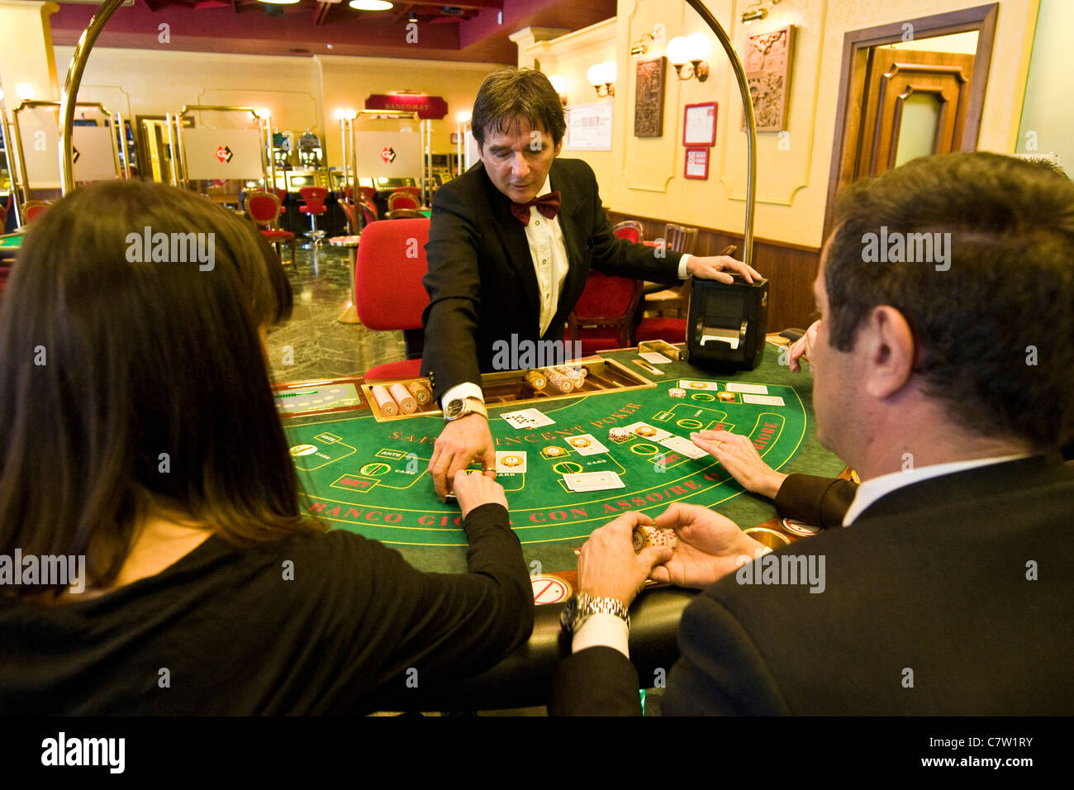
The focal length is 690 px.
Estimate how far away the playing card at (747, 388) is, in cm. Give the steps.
Edges: (725, 386), (767, 390)
Actual size ≈ 12.9 cm
Size in pixels = √((767 − 725)² + (390 − 386)²) = 42 px
Distance from the camera = focal length × actual size ÷ size in pixels = 690 × 12.9 ÷ 42 = 211.9 cm
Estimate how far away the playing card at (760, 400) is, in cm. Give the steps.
Edges: (742, 398), (784, 401)
Actual size ≈ 12.4 cm
Size in pixels = √((784 − 742)² + (401 − 398)²) = 42 px
Distance from the camera = focal length × actual size ÷ size in pixels = 690 × 12.4 ÷ 42 = 203.7 cm
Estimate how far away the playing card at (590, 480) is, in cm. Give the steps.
Edges: (565, 484), (621, 479)
Actual size ≈ 12.3 cm
Size in pixels = √((621 − 565)² + (484 − 479)²) = 56 px
Distance from the camera = focal length × actual size ÷ size in pixels = 690 × 12.3 ÷ 56 = 151.6 cm
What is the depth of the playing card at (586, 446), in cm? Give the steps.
Edges: (565, 439), (607, 451)
Actual size ≈ 10.8 cm
Size in pixels = √((607 − 565)² + (451 − 439)²) = 44 px
Distance from the camera = focal length × actual size ÷ size in pixels = 690 × 10.8 ÷ 44 = 169.4 cm
